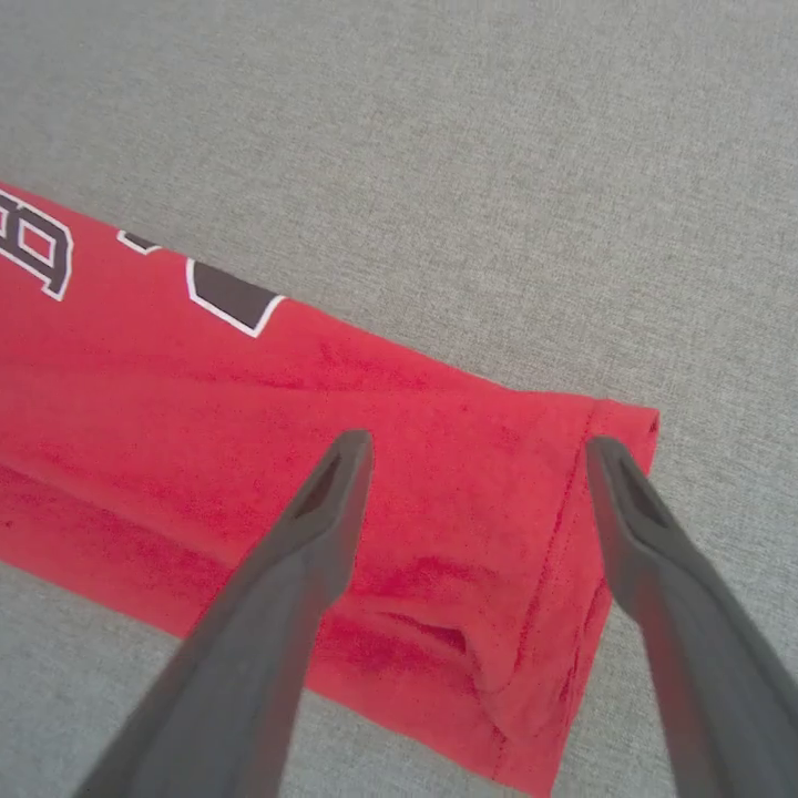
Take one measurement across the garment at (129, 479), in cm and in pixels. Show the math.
Physical size ≈ 12.9 cm
Endpoints: (85, 596), (211, 266)
Apparent size = √((211 − 85)² + (596 − 266)²) = 353 px
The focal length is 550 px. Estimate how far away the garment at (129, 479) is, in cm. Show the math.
Depth = focal length × physical size / apparent size = 550 × 12.9 / 353 = 20.1 cm
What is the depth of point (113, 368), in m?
0.204
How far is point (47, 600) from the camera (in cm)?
19.5
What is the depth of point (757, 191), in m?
0.224
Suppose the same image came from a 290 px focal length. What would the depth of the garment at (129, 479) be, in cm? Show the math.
Depth = focal length × physical size / apparent size = 290 × 12.9 / 353 = 10.6 cm
